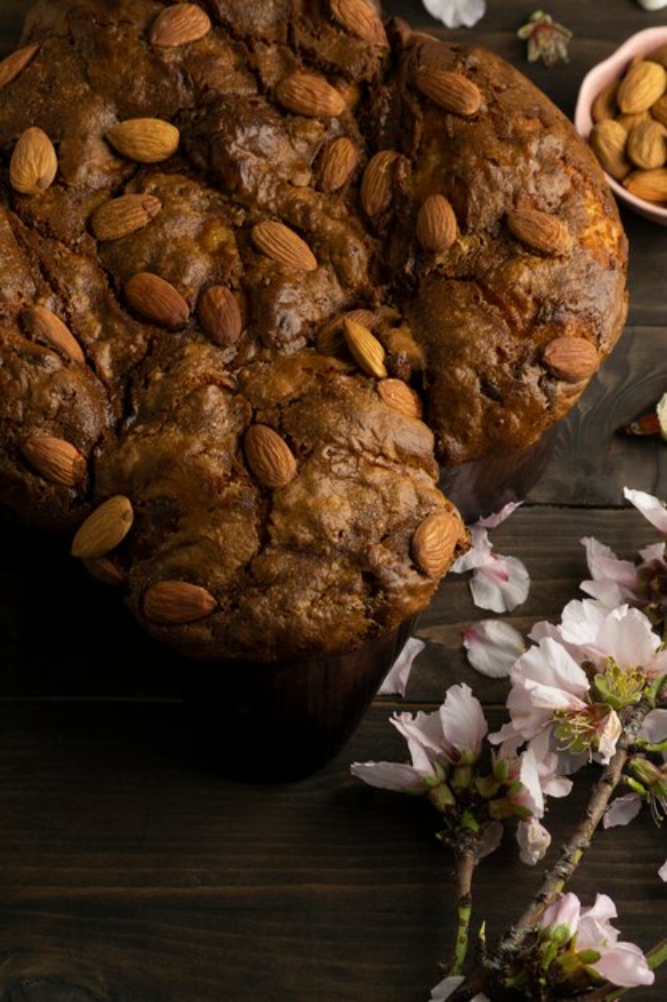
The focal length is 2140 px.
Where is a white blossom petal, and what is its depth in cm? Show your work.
Pixel: (463, 719)
Opposite edges: (455, 685), (475, 756)
Size in pixels = √((475 − 455)² + (756 − 685)²) = 74 px
Real size ≈ 2.3 cm
Depth = focal length × real size / size in pixels = 2140 × 2.3 / 74 = 66.5 cm
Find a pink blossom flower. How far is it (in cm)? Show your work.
Pixel: (431, 743)
Opposite edges: (370, 785), (480, 706)
Size in pixels = √((480 − 370)² + (785 − 706)²) = 135 px
Real size ≈ 4.2 cm
Depth = focal length × real size / size in pixels = 2140 × 4.2 / 135 = 66.6 cm
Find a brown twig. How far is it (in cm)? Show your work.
Pixel: (560, 866)
Opposite edges: (464, 1001), (650, 703)
Size in pixels = √((650 − 464)² + (1001 − 703)²) = 351 px
Real size ≈ 10.2 cm
Depth = focal length × real size / size in pixels = 2140 × 10.2 / 351 = 62.2 cm
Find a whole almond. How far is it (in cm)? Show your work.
Pixel: (144, 140)
Opposite edges: (106, 136), (178, 141)
Size in pixels = √((178 − 106)² + (141 − 136)²) = 72 px
Real size ≈ 2.2 cm
Depth = focal length × real size / size in pixels = 2140 × 2.2 / 72 = 65.4 cm
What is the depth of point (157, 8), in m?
0.653
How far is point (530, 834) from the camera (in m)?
0.652
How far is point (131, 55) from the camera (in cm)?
64.8
